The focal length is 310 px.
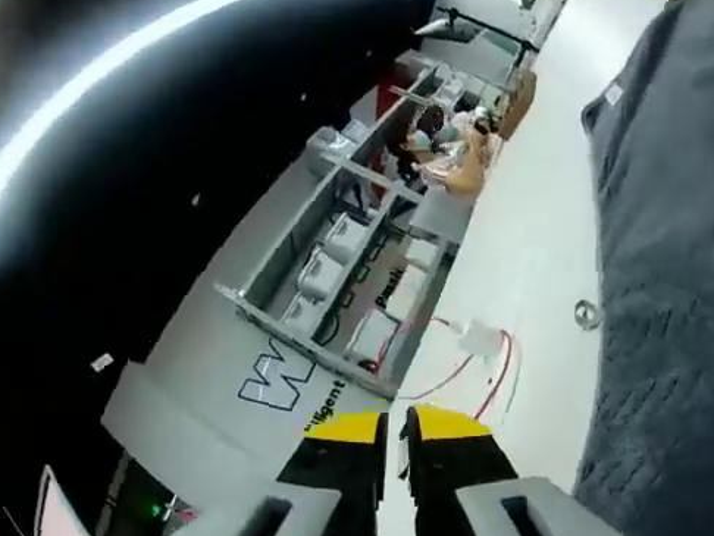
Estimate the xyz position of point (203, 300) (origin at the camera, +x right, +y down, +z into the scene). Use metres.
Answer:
(-1.437, 0.292, 2.637)

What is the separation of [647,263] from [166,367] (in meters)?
3.01

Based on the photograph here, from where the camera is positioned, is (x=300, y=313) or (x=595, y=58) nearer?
(x=595, y=58)

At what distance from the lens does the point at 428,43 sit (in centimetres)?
431.0

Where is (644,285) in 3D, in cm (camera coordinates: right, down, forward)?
(21.1, 1.3, 15.6)

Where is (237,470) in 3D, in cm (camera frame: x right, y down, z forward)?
(-99.7, 157.6, 194.3)

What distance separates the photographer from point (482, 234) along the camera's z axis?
0.86 metres

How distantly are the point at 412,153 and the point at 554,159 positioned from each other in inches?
44.25

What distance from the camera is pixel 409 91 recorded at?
10.734ft

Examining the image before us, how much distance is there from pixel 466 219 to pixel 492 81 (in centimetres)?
368.1

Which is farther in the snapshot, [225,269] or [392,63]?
[392,63]

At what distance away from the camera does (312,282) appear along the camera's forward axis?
2.17 m

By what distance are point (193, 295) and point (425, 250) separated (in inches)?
85.97

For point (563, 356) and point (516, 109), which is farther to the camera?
point (516, 109)

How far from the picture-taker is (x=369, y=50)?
3.53 m

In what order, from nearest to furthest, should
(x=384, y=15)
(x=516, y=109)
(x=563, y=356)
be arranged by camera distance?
(x=563, y=356), (x=516, y=109), (x=384, y=15)

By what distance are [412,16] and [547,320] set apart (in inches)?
218.71

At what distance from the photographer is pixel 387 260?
3.00m

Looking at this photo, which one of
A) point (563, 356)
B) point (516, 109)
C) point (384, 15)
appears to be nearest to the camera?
point (563, 356)

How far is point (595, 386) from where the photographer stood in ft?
0.55

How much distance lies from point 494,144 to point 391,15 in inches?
146.69

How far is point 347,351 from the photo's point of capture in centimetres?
225.8

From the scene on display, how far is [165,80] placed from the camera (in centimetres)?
149.3
